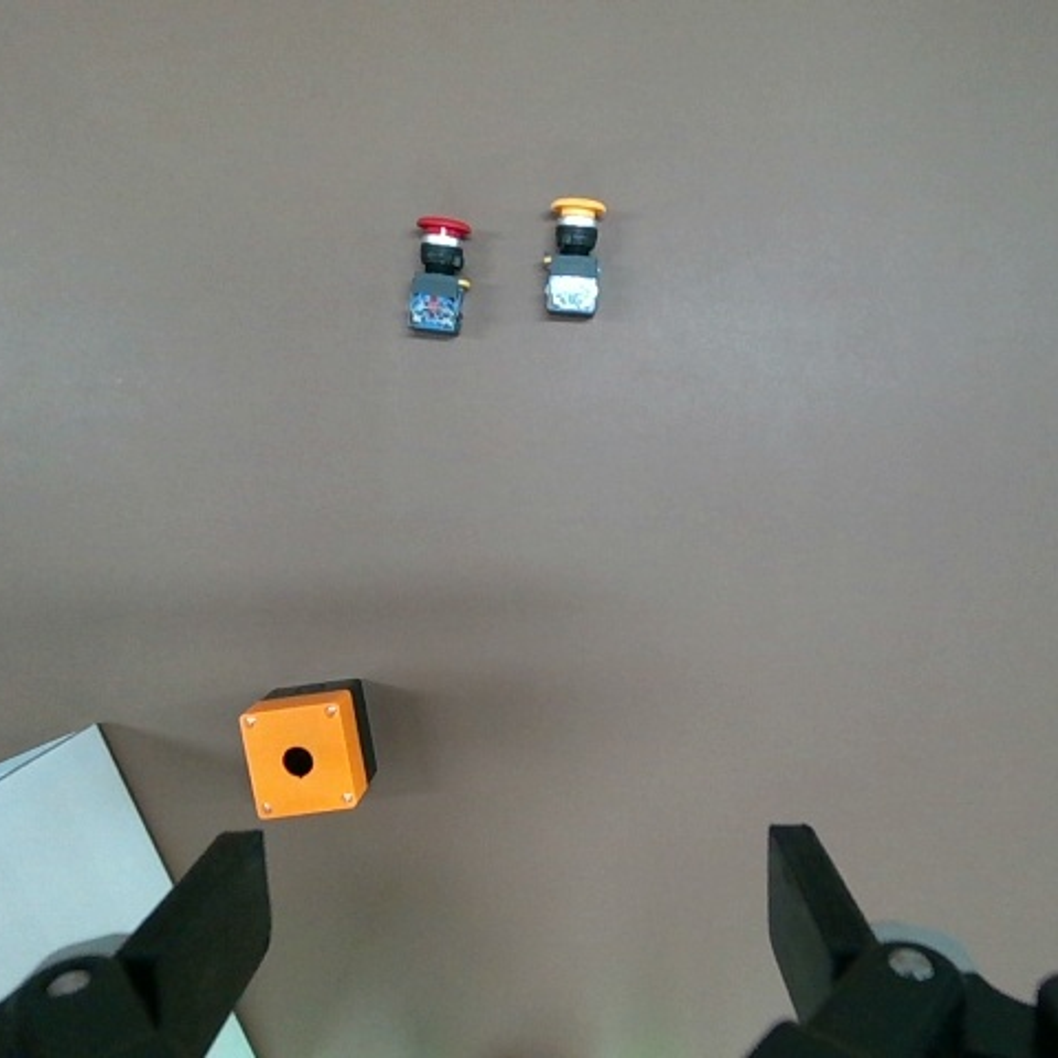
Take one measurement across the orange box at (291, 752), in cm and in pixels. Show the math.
Actual span ≈ 8.7 cm
Edges: (248, 760), (372, 738)
Span in the image = sqrt((372 - 248)^2 + (760 - 738)^2) = 126 px
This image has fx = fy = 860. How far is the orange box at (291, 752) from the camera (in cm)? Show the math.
Distance from the camera = focal length * actual span / span in the image = 860 * 8.7 / 126 = 59.4 cm
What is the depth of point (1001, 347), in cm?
62.3
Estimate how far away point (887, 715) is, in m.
0.653
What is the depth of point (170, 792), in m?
0.664
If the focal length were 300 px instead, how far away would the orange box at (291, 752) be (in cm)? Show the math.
Distance from the camera = focal length * actual span / span in the image = 300 * 8.7 / 126 = 20.7 cm
